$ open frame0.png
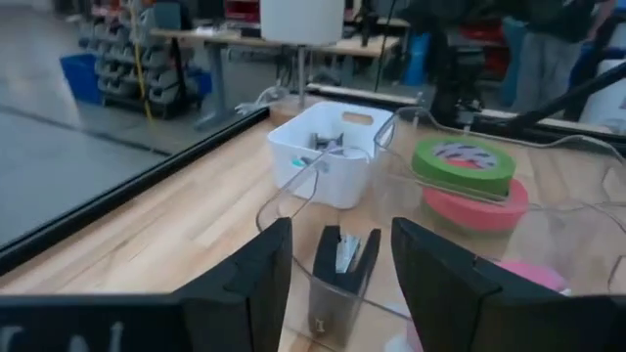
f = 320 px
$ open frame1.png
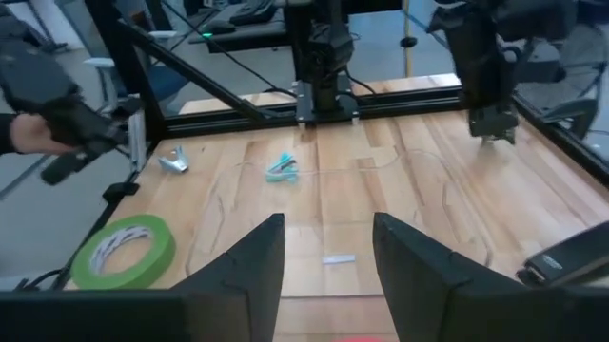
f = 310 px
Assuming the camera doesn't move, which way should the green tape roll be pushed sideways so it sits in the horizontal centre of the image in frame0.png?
Left.
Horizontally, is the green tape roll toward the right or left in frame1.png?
Left.
